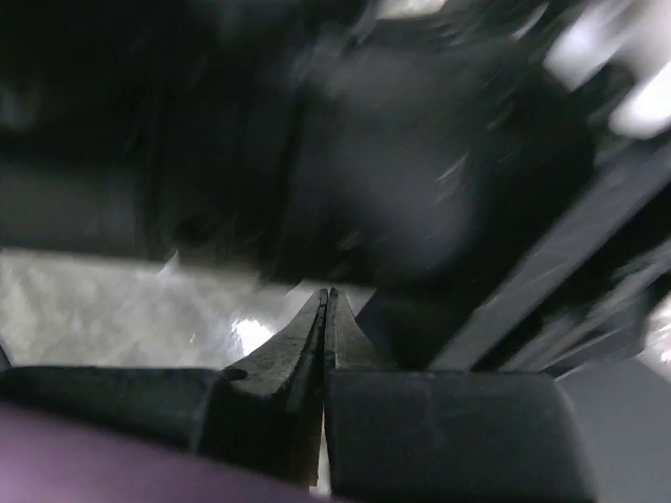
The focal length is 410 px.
How distant is the point at (555,325) from the point at (535,128)?
A: 0.8 inches
B: 0.4 inches
C: 3.7 inches
D: 1.7 inches
D

Find the real distance, not the image one, between the point at (578,466) and the point at (633,454).
A: 7.8 inches
B: 4.6 inches
A

Along the viewing direction, how far away is the point at (578,466)?
A: 1.2 inches
B: 0.6 inches
A

